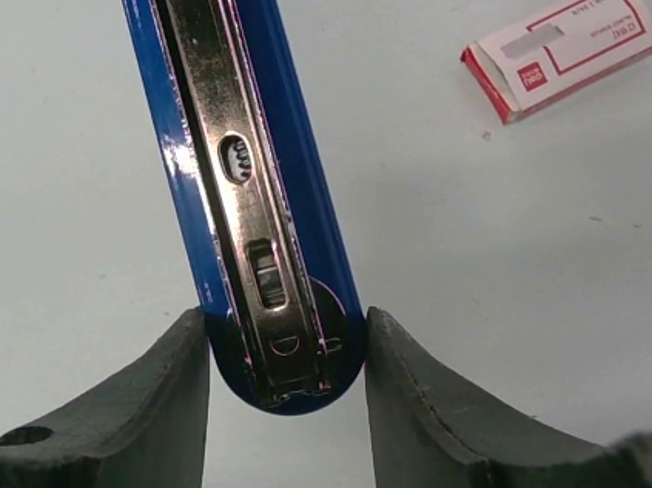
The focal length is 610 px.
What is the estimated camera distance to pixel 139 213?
263 millimetres

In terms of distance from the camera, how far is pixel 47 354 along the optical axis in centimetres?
24.6

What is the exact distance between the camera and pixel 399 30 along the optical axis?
28.2cm

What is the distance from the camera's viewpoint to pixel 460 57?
276 mm

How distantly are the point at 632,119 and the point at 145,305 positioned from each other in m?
0.222

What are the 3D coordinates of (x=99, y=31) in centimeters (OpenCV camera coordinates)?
(-11.2, -10.5, 29.2)

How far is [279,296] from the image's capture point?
5.01 inches

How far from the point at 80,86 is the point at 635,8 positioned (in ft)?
0.820

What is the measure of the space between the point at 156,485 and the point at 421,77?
233 millimetres

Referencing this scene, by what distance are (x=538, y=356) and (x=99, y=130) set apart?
8.47 inches

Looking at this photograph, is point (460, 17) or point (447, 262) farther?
point (460, 17)

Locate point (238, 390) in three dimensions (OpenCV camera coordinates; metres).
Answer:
(-0.019, 0.032, 0.131)

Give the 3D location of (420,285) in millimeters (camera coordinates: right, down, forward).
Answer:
(38, 17, 248)

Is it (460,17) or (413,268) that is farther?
(460,17)

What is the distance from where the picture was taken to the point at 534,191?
257 mm

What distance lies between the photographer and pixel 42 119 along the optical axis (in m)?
0.280

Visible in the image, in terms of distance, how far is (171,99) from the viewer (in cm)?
13.0

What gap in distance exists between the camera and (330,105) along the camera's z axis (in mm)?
273

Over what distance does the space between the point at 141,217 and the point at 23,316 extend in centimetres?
6.6

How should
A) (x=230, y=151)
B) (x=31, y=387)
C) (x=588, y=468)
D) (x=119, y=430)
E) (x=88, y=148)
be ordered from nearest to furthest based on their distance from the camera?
(x=588, y=468) → (x=119, y=430) → (x=230, y=151) → (x=31, y=387) → (x=88, y=148)

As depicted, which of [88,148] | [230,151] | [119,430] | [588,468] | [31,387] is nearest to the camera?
[588,468]

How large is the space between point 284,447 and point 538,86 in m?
0.179

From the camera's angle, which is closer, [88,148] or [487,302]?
[487,302]
